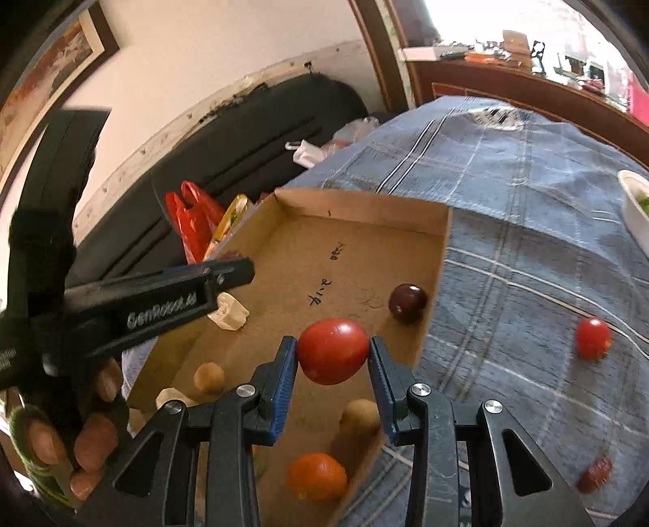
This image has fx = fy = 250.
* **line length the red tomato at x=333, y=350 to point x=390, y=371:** 2.7cm
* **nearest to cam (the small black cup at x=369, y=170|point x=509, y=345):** not found
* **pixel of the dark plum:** x=407, y=303
